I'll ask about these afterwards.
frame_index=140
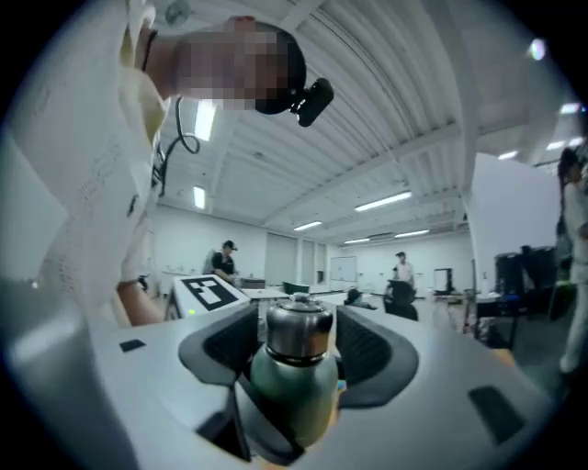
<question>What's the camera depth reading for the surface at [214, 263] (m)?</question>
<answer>2.07 m.</answer>
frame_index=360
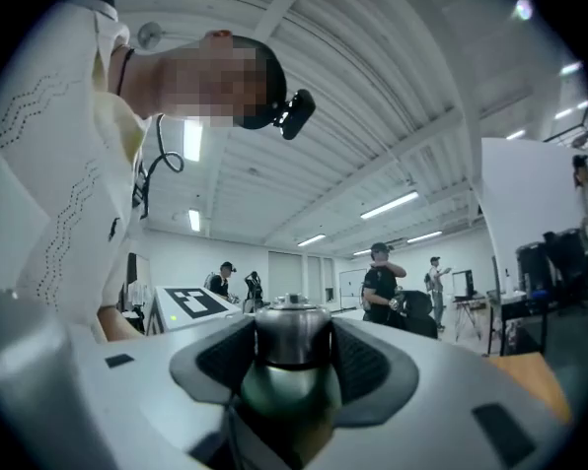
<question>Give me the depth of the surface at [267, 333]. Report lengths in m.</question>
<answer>0.08 m.</answer>
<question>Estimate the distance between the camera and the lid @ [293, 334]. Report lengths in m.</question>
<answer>0.07 m.</answer>
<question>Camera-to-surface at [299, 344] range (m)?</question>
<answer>0.07 m.</answer>
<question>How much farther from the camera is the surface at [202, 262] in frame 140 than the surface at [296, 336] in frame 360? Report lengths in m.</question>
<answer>3.38 m.</answer>
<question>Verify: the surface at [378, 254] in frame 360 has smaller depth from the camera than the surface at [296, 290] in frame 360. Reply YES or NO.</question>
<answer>YES.</answer>
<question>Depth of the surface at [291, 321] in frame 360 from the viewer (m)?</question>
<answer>0.08 m.</answer>
